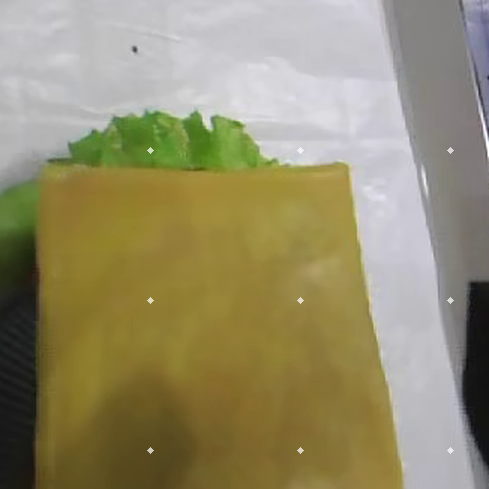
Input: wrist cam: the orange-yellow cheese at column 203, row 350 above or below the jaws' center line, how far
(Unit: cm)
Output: 2.1 centimetres down
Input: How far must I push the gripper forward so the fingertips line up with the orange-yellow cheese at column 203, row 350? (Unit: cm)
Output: 2.6 centimetres
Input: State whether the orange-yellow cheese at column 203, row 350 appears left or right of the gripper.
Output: Left
